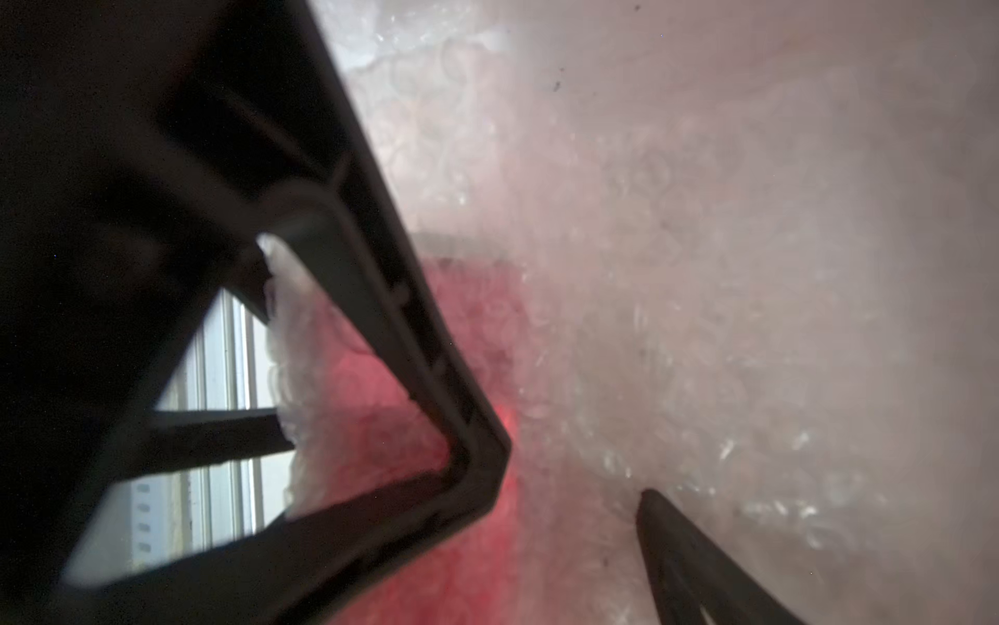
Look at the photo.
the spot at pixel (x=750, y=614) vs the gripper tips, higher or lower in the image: lower
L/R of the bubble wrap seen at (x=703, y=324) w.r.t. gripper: right
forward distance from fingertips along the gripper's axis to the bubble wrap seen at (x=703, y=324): 0.9 inches
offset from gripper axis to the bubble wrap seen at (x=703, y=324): 2.3 inches to the right, 1.7 inches up
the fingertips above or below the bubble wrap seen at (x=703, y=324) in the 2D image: below
